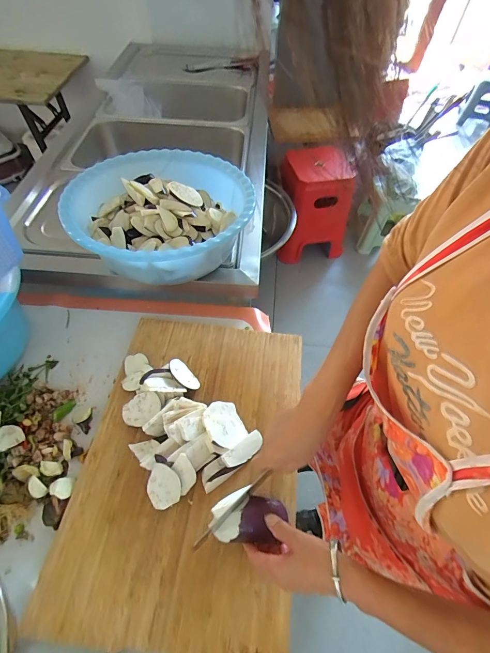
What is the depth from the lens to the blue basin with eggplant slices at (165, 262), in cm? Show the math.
Opposite edges: (58, 213), (253, 213)
Actual span across the view ≈ 40.7 cm
Span in the image = 253 - 58 = 195 px
Focal length ≈ 330 px
Depth = focal length · actual span / span in the image = 330 · 40.7 / 195 = 68.9 cm
